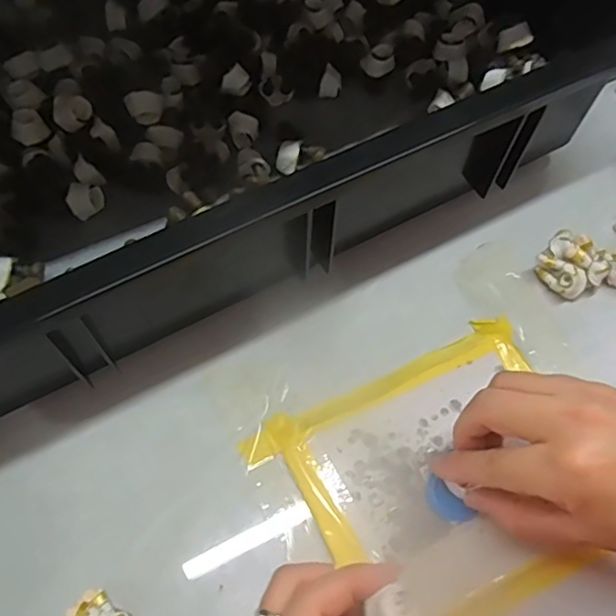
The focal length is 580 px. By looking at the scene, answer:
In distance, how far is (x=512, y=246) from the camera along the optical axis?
1.227 feet

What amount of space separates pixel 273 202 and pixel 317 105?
0.296 ft

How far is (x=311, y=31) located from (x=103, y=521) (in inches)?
13.45

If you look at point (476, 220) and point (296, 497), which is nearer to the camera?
point (296, 497)

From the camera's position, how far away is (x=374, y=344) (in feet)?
1.114

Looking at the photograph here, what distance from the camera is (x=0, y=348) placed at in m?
0.290

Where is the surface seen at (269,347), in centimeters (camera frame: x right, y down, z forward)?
(-2.2, 2.4, 33.8)

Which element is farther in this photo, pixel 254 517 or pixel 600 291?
pixel 600 291

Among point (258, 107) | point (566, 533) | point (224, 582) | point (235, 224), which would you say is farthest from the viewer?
point (258, 107)

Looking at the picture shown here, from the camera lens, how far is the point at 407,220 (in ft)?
1.224

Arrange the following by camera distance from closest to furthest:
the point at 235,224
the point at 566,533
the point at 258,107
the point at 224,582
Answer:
the point at 566,533 < the point at 224,582 < the point at 235,224 < the point at 258,107

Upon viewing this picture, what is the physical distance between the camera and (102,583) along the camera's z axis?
27.8 centimetres

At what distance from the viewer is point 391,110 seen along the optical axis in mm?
402

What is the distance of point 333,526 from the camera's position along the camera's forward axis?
0.290m

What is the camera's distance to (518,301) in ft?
1.182

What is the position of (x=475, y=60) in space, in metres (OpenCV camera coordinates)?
(0.109, -0.159, 0.392)

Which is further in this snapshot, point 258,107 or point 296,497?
point 258,107

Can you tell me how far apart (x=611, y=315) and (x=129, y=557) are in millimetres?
310

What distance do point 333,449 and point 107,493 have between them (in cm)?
12.1

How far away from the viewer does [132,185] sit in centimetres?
36.7

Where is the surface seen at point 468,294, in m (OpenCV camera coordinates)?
(0.099, -0.007, 0.360)

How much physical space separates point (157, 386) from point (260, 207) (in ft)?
0.398

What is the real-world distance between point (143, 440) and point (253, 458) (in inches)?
2.40
